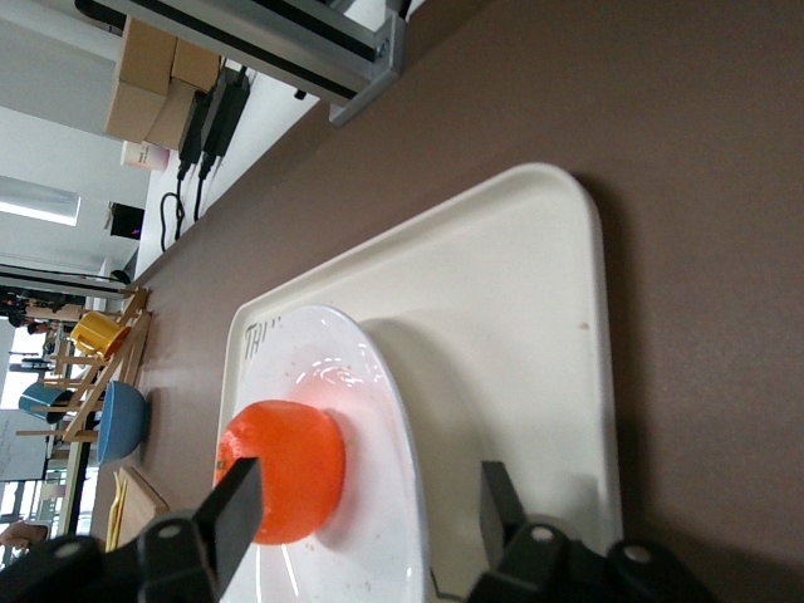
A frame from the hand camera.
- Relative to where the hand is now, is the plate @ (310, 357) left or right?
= left
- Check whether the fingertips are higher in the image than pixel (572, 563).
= yes
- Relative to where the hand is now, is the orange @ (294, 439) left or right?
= left
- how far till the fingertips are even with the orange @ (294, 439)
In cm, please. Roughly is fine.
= 8
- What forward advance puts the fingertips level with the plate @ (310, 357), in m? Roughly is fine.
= 0.12
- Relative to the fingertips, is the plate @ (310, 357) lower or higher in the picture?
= higher
